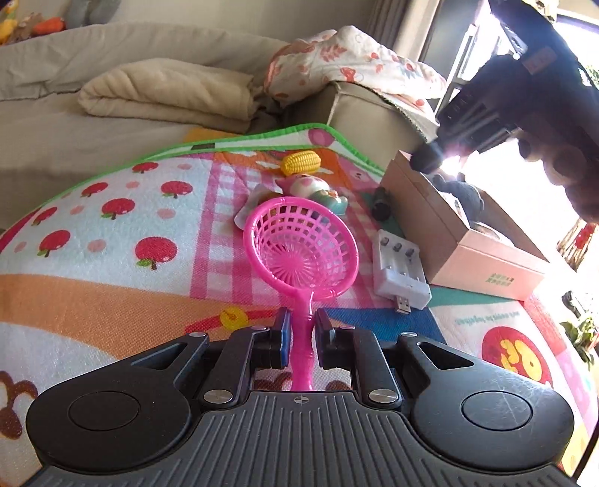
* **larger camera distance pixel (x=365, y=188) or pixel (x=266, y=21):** pixel (x=266, y=21)
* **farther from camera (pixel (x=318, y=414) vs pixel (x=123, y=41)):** pixel (x=123, y=41)
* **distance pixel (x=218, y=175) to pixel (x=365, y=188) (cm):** 21
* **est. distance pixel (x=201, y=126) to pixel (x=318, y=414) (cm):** 64
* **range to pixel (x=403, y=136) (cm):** 46
